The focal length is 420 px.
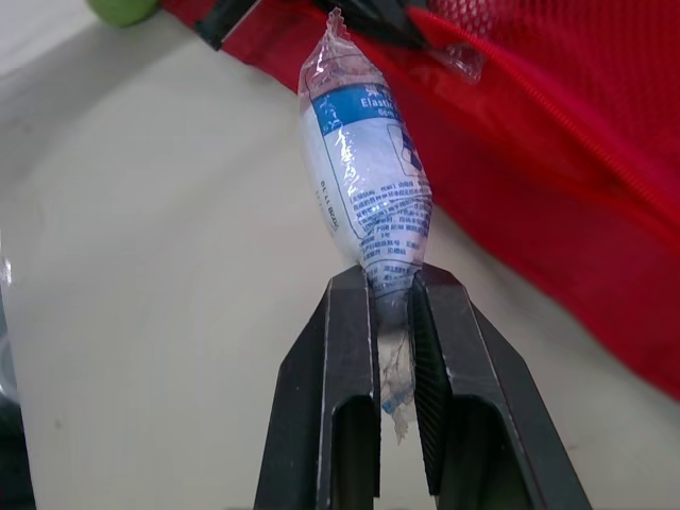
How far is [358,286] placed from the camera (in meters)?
0.08

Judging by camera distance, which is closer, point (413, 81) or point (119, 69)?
point (413, 81)

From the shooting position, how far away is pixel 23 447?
159 mm

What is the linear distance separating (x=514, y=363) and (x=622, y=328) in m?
0.07

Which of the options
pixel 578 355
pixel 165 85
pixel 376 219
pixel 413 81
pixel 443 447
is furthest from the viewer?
pixel 165 85

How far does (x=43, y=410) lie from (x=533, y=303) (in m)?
0.19

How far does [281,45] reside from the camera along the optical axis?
0.655 feet

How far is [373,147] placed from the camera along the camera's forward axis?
0.311 ft

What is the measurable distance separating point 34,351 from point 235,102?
0.14m

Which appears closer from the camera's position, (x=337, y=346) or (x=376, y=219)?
(x=337, y=346)

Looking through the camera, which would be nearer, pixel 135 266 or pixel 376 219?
pixel 376 219

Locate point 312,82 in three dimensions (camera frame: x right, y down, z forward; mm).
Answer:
(-7, -44, 105)

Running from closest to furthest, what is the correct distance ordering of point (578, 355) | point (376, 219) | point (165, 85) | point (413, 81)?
point (376, 219), point (578, 355), point (413, 81), point (165, 85)

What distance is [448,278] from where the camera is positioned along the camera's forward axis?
0.277 feet

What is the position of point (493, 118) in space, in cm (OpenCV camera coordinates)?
(5.4, -4.9, 14.6)

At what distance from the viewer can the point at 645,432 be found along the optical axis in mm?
110

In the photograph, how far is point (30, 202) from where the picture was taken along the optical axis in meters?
0.21

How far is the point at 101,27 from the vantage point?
25.8 centimetres

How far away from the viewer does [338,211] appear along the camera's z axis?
0.314 feet

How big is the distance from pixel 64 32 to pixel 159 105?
121 mm

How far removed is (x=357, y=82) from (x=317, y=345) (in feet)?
0.22

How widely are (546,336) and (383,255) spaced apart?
0.229 ft

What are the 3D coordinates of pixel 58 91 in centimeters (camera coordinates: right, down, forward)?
(-16.8, -9.8, 24.5)
